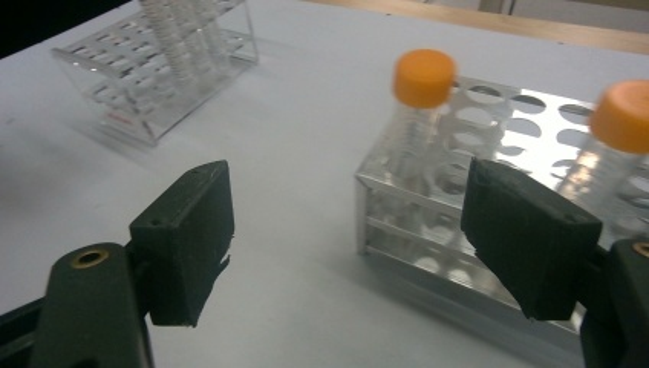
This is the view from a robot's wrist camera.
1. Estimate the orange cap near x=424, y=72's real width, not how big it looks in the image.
1.9 cm
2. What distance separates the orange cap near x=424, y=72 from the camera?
11.1 cm
